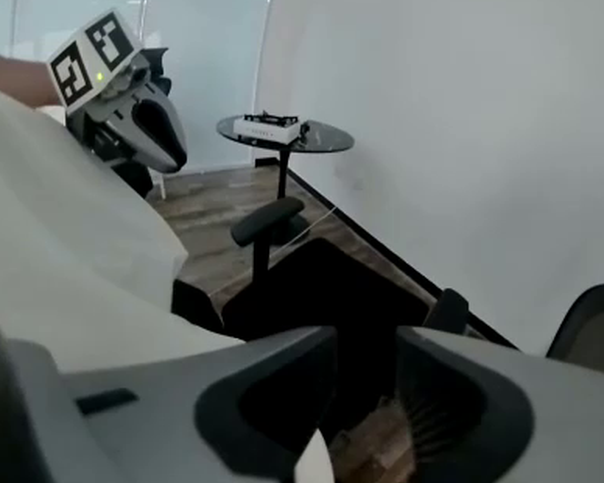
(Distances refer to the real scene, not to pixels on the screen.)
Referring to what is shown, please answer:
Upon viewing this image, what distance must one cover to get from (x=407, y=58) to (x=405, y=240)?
1.135m

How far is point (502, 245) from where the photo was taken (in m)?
0.875

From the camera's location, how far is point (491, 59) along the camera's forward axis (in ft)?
2.093

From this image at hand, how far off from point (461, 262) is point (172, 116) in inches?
53.52

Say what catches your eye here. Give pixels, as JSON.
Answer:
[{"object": "cloth", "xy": [16, 234]}]

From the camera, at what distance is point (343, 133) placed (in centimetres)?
131.8

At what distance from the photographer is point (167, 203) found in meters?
1.942

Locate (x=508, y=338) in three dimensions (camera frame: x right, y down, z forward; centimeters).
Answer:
(108.3, 58.8, 94.1)

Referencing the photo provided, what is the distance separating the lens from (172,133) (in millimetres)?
285

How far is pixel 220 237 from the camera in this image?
1.687m

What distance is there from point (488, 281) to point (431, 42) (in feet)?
4.400

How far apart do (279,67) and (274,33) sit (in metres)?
0.339

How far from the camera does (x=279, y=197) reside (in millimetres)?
1615

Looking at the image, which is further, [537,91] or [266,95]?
[266,95]

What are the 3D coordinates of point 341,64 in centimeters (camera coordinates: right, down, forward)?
(23.6, -131.6, 145.0)

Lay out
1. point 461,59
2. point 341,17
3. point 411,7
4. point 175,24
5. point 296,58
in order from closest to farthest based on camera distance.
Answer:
point 461,59
point 411,7
point 341,17
point 175,24
point 296,58

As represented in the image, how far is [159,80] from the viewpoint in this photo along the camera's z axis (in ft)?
3.378

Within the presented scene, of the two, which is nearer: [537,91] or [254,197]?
[537,91]
